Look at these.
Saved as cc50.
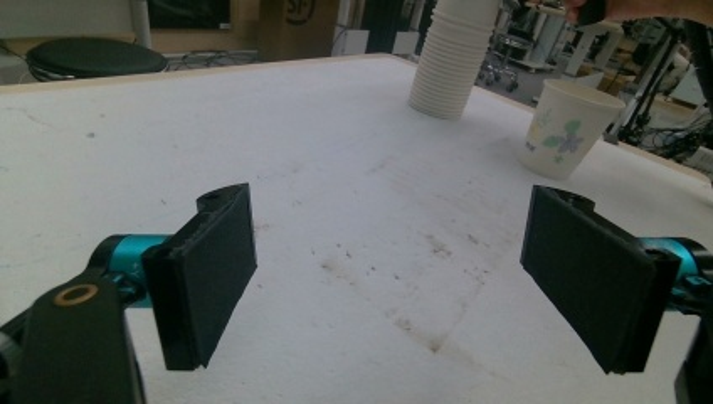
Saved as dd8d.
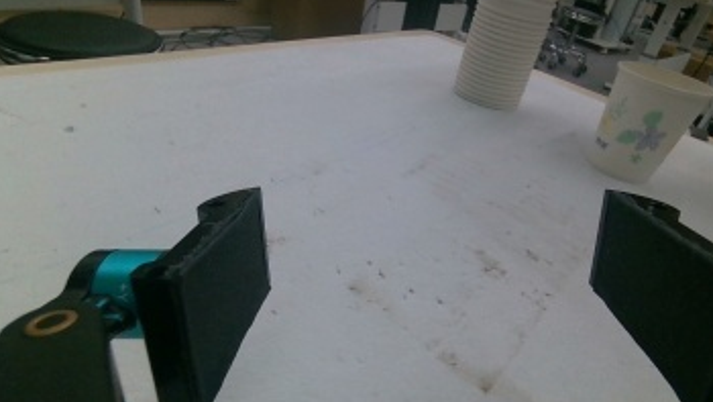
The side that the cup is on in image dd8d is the right.
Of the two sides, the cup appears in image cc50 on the right.
